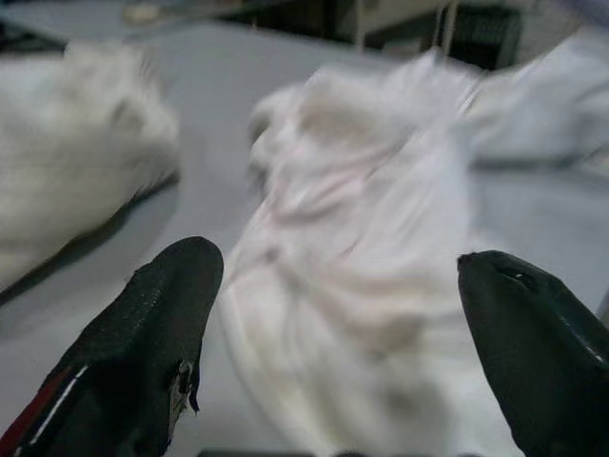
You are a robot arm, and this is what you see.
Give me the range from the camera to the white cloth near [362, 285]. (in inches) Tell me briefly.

Somewhere near 6.6 inches.

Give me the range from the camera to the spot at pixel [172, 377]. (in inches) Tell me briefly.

Somewhere near 2.8 inches.

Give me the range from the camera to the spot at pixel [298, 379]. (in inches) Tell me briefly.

Somewhere near 5.8 inches.

